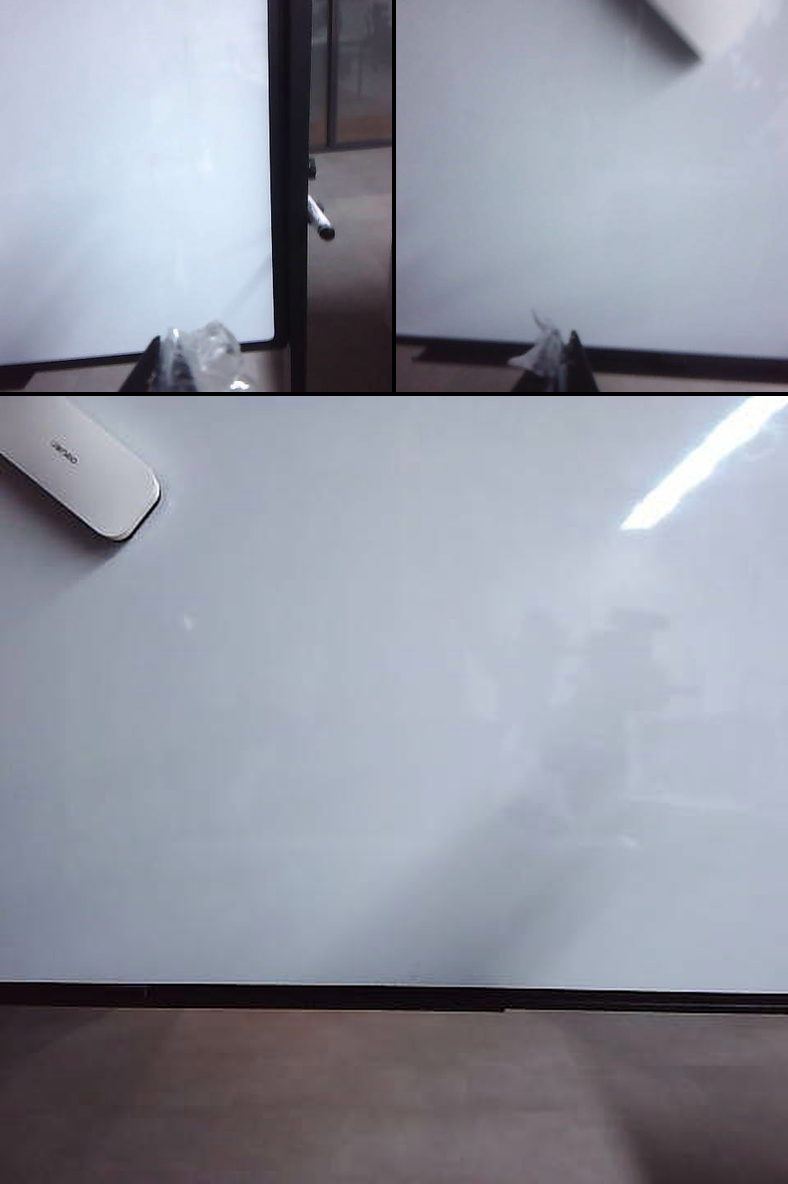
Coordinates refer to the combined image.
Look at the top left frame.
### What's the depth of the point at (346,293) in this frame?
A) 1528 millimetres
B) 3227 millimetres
A)

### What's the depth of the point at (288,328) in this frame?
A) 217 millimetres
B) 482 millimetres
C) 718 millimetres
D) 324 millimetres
B)

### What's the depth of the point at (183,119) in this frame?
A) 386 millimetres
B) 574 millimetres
A)

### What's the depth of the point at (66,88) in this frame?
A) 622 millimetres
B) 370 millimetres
B)

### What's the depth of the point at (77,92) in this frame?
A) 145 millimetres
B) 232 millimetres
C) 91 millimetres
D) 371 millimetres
D)

